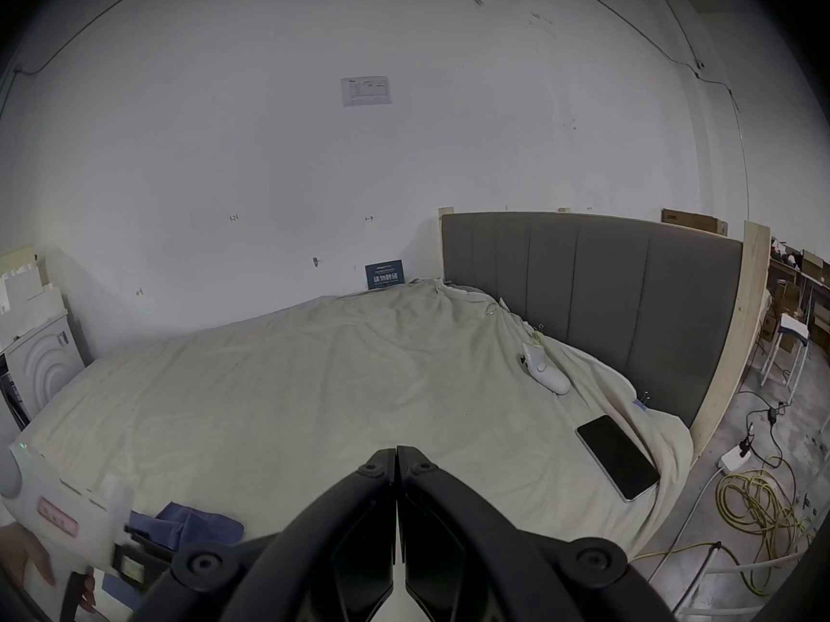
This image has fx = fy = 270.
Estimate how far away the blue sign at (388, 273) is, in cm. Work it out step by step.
Actual size ≈ 17.2 cm
Opposite edges: (367, 278), (402, 271)
Size in the image = √((402 − 367)² + (278 − 271)²) = 36 px
Distance = focal length × actual size / size in the image = 270 × 17.2 / 36 = 129.0 cm
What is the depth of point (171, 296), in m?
1.028
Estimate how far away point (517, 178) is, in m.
1.247
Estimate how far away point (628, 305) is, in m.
0.357
